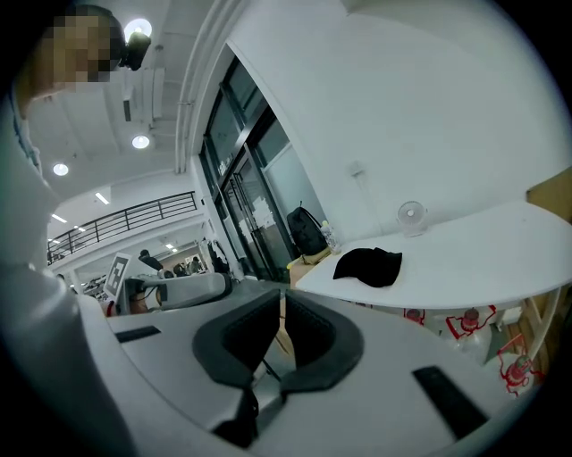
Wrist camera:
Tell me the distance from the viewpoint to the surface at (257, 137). about 196 cm
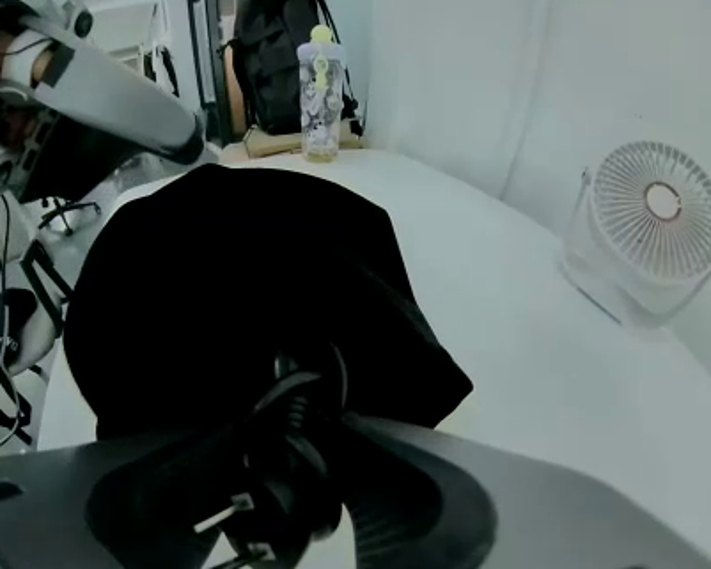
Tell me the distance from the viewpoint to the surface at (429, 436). about 8 cm
